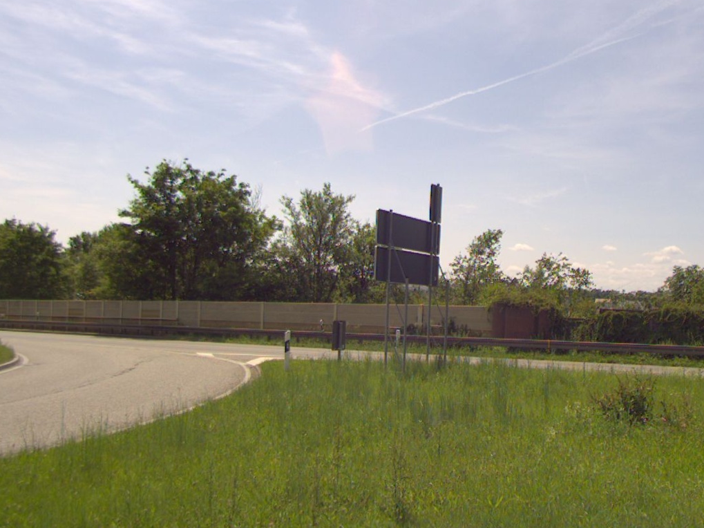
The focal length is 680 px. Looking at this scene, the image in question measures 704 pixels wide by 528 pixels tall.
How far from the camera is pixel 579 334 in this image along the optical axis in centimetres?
2728

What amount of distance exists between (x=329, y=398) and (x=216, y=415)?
5.26 feet

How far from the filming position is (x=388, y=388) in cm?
1062

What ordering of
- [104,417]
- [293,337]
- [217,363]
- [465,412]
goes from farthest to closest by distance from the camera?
[293,337]
[217,363]
[104,417]
[465,412]

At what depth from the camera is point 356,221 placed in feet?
165

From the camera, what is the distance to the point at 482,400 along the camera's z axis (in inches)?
397

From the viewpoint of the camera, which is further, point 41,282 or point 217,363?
point 41,282

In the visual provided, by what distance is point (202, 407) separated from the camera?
9556 millimetres

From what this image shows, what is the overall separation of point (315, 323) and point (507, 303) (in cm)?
1096

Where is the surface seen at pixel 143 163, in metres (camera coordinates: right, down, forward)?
(-13.52, -6.27, 46.23)

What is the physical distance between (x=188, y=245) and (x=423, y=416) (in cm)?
3812

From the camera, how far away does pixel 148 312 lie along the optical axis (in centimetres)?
4354

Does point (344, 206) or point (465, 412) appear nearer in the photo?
point (465, 412)

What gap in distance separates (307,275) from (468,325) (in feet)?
56.6

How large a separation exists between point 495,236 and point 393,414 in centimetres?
3002

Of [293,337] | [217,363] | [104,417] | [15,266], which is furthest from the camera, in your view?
[15,266]

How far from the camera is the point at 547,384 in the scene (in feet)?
38.6

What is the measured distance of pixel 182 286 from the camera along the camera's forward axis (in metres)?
45.3

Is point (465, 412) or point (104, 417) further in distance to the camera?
point (104, 417)

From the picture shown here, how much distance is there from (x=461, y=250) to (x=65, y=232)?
51384mm

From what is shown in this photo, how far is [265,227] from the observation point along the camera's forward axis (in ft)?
147

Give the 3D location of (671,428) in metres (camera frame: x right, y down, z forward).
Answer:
(3.36, 1.66, 6.82)

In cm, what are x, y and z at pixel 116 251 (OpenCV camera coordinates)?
(-1553, -78, 4690)
